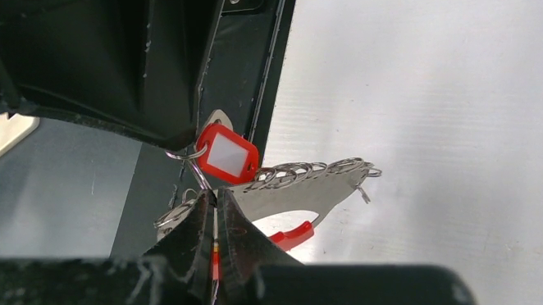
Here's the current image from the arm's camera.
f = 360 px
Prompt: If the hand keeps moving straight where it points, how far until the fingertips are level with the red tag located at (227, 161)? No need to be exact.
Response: 22 mm or so.

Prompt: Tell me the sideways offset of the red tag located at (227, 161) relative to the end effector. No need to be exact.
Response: Approximately 5 mm to the right.

